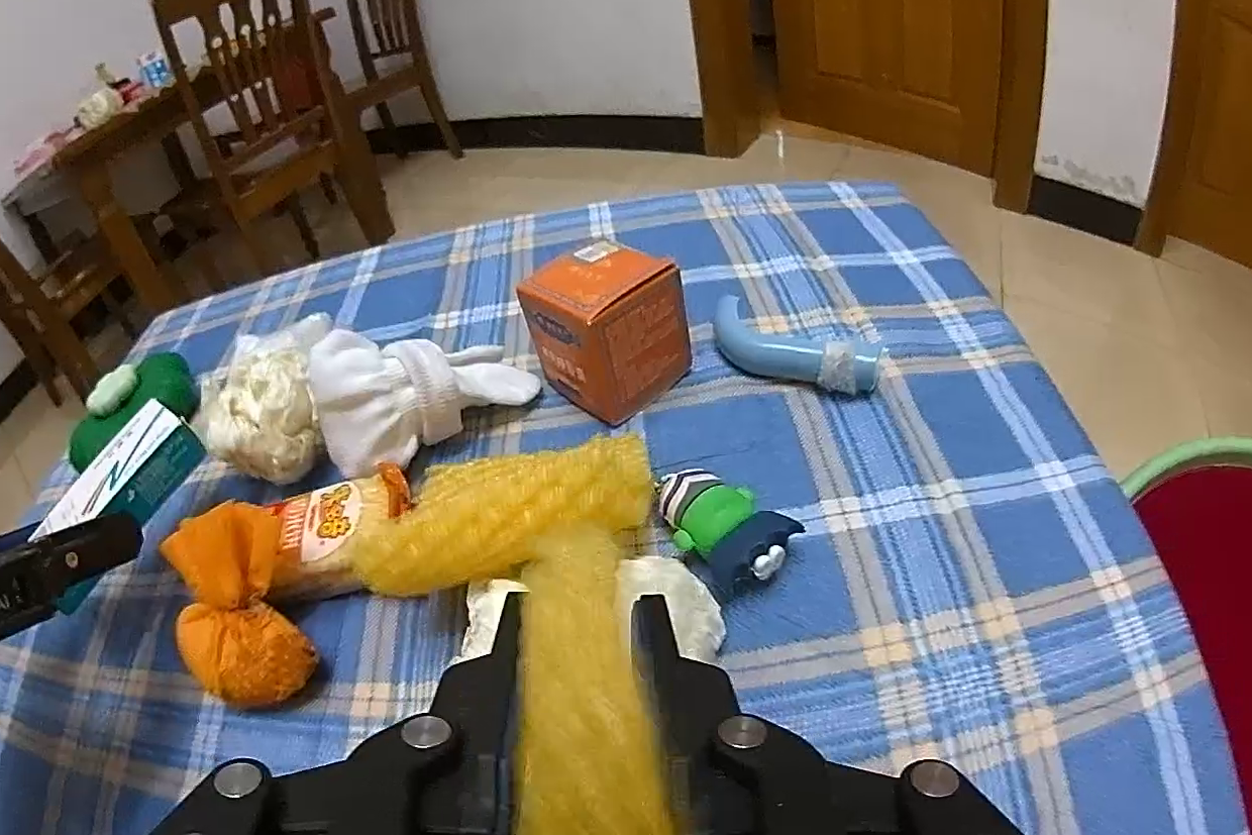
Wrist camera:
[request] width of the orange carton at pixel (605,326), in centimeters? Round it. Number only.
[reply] 6
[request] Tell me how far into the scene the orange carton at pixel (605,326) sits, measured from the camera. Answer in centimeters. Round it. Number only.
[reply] 21
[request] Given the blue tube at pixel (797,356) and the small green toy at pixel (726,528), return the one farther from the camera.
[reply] blue tube
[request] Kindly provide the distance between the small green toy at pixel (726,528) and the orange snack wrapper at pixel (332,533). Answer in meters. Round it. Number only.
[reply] 0.13
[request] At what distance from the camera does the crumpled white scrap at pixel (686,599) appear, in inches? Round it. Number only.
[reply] 6
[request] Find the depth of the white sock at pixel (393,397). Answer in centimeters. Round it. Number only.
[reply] 21
